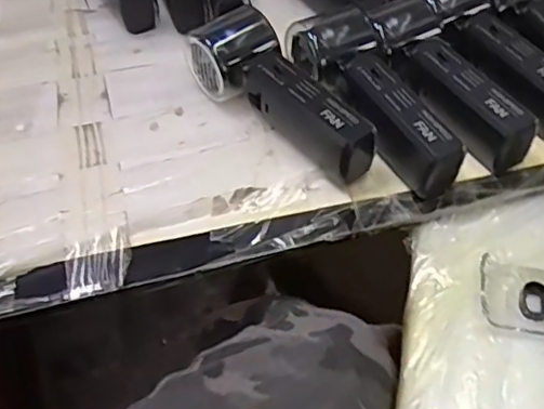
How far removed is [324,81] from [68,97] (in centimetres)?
20.0

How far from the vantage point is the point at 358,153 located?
0.398 metres

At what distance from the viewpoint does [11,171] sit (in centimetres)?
43.6

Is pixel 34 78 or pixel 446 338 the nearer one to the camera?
pixel 446 338

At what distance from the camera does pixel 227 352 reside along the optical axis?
0.388 metres

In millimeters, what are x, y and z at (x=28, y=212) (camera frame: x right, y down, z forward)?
(-156, 5, 410)

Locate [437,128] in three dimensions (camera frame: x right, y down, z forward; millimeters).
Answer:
(106, -49, 388)

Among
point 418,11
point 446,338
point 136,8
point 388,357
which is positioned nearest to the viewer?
point 446,338

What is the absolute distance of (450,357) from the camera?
1.126ft

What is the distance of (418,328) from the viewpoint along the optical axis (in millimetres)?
360

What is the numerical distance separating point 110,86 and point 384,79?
0.702 feet

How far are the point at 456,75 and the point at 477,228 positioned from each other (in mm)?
109

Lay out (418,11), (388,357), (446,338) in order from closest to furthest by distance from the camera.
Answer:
(446,338)
(388,357)
(418,11)

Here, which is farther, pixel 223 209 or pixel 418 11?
pixel 418 11

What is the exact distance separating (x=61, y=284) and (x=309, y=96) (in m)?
0.192

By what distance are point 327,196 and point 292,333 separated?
94 mm

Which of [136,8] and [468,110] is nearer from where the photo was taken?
[468,110]

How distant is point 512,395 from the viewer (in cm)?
32.7

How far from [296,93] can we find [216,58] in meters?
0.081

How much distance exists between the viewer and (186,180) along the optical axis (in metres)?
0.418

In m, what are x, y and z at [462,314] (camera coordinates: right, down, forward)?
(0.111, 0.064, 0.359)

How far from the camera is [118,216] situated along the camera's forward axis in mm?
398

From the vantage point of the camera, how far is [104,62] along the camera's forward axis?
50.8 cm
